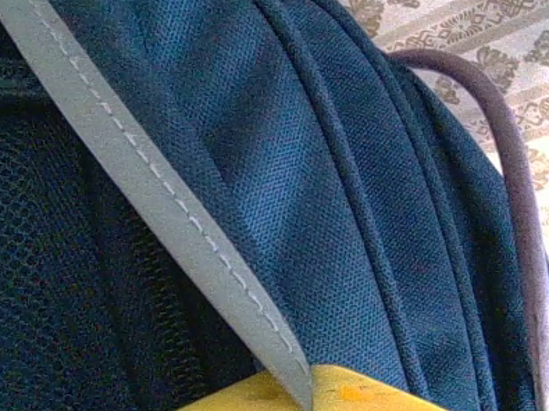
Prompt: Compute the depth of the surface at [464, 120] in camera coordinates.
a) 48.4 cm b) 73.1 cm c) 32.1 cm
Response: b

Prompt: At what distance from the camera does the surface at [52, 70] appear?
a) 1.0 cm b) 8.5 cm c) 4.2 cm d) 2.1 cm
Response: b

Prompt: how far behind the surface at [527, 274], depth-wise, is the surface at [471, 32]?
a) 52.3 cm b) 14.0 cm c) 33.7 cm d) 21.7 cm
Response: a

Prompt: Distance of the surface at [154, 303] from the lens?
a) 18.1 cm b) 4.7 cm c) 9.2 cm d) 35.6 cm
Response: c

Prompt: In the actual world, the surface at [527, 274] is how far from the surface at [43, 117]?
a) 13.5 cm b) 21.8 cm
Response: a

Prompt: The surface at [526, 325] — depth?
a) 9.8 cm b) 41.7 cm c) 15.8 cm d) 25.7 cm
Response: c

